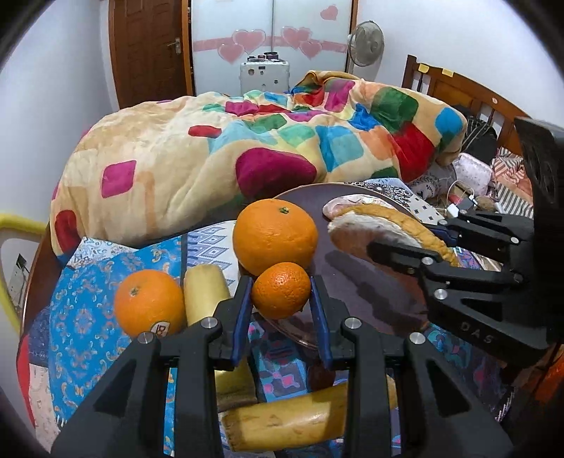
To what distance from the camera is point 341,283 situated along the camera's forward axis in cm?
18.0

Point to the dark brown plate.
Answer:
[356,282]

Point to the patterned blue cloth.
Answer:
[81, 317]

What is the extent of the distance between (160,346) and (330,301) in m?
0.074

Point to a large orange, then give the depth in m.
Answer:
(275, 235), 0.148 m

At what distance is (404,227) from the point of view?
0.427ft

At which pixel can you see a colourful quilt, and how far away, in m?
[247,148], 0.365 m

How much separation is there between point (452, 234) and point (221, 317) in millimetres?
159

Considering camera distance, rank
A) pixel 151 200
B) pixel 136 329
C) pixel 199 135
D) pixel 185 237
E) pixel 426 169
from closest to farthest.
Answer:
pixel 136 329 → pixel 185 237 → pixel 151 200 → pixel 199 135 → pixel 426 169

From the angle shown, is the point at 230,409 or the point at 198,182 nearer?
the point at 230,409

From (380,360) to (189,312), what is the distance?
13.1 centimetres

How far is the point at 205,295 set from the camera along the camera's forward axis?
145mm

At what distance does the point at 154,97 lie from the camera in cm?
177.6

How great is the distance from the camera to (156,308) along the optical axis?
0.407ft

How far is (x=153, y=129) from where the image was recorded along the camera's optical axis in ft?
1.616

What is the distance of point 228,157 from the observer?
359 mm

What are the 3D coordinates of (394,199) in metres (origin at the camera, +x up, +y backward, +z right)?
(0.037, -0.260, 0.148)

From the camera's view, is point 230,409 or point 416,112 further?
point 416,112

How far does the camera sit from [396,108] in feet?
1.692

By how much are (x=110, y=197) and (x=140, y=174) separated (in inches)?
3.30

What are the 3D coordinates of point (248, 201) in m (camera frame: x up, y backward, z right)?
(0.046, -0.389, -0.062)
